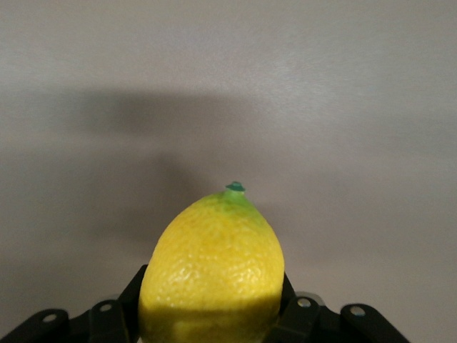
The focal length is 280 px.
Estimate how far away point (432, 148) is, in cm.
21.6
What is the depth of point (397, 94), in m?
0.21
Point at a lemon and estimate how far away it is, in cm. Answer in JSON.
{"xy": [211, 286], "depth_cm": 9.5}
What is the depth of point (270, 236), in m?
0.12
